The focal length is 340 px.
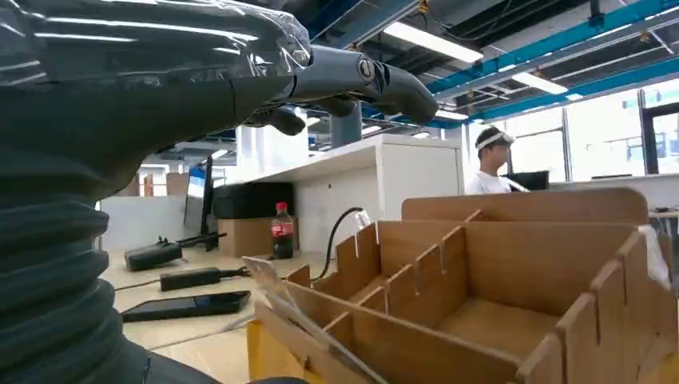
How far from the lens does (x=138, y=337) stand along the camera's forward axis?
1.285 feet

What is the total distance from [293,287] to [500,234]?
14.2cm

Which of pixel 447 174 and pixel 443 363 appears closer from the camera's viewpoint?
pixel 443 363

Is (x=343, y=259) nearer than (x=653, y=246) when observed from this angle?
No

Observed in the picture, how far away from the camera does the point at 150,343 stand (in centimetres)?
36.9

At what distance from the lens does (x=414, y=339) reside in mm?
148

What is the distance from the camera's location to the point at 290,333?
7.58 inches

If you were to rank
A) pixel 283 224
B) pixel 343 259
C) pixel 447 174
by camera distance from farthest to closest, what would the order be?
1. pixel 283 224
2. pixel 447 174
3. pixel 343 259

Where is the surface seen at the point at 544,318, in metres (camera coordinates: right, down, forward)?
(0.110, 0.069, 0.188)

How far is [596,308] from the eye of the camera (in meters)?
0.125

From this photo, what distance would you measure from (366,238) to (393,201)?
247 millimetres

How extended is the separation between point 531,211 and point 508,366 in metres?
0.136

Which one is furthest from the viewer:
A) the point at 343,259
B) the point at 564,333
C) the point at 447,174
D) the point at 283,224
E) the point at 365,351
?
the point at 283,224

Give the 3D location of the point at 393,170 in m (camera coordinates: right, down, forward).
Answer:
(0.078, -0.039, 0.555)

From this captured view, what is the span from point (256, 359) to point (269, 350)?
0.029 metres

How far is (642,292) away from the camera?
14.6 centimetres

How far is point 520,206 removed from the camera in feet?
0.746

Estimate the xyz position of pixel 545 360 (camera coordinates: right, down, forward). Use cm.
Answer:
(6.4, 5.3, 10.8)

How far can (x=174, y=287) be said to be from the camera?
643 millimetres

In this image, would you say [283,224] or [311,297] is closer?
[311,297]

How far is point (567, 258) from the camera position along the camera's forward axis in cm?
18.0

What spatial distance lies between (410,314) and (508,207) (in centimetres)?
10.1

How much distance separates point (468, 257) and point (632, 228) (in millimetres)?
94
